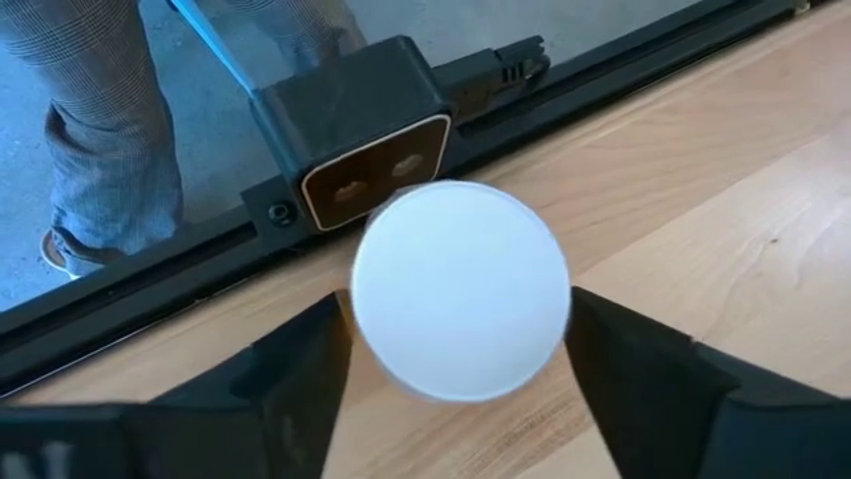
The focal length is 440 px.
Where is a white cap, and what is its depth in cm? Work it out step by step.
Pixel: (462, 280)
Endpoints: (460, 181), (460, 401)
Apparent span = 401 - 181 = 220 px
Actual span ≈ 4.4 cm
Depth = focal length · actual span / apparent span = 440 · 4.4 / 220 = 8.8 cm
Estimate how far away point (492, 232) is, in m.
0.091
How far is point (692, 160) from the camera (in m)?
0.180
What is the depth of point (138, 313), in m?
0.143
